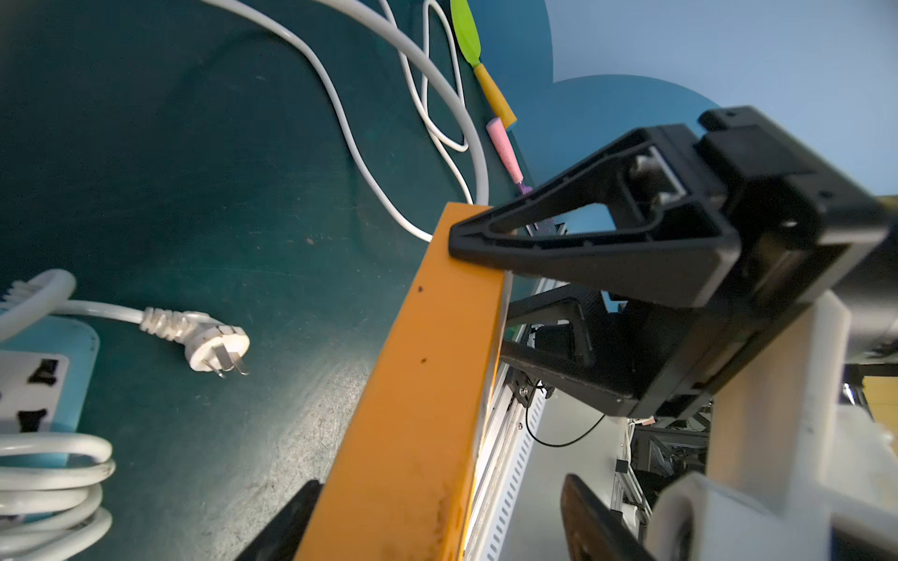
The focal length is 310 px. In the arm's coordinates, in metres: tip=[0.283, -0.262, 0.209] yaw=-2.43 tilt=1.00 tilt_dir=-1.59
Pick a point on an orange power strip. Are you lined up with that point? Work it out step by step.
Orange power strip: at (413, 389)
Going straight down, the gripper lands at: (250, 419)
Error right in the image: about -0.010 m, after correcting for the viewing angle (in raw pixels, the point is right of the landing spot)
Error up in the image: about 0.026 m
Image right, in the arm's axes = (cos(yaw), sin(yaw)) = (cos(-2.43), sin(-2.43)) = (-0.757, -0.653)
Image up, in the arm's axes = (-sin(yaw), cos(yaw)) = (0.653, -0.757)
Move = error right * image right + error up * image up = -0.010 * (-0.757, -0.653) + 0.026 * (0.653, -0.757) = (0.025, -0.013) m
Target = tip + move = (0.283, -0.262) + (0.025, -0.013) = (0.308, -0.275) m
Distance to move = sqrt(0.025^2 + (-0.013)^2) = 0.028 m
Lined up (within 0.02 m)? 0.028 >= 0.02, so no
